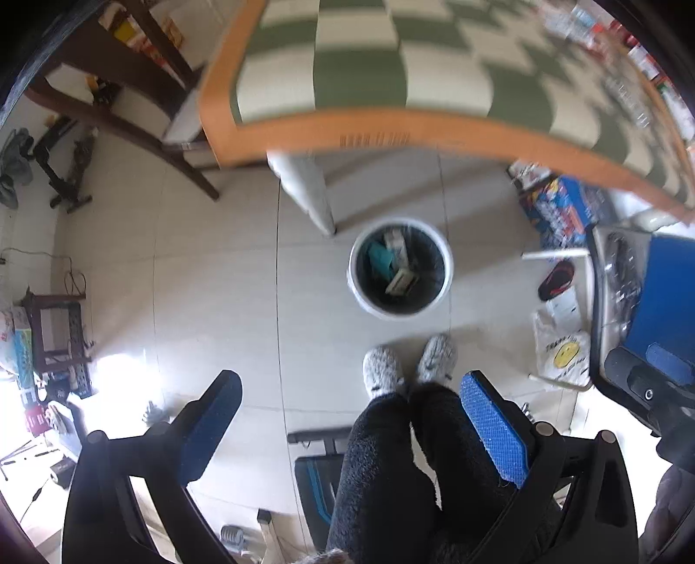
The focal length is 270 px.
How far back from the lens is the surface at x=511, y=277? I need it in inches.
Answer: 33.6 inches
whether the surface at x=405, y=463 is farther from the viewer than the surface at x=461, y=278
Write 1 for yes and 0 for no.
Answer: 0
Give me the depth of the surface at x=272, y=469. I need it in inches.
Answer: 35.0 inches
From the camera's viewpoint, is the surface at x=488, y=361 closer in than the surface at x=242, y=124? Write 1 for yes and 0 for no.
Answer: 0
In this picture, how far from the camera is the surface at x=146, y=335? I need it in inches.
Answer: 35.8 inches
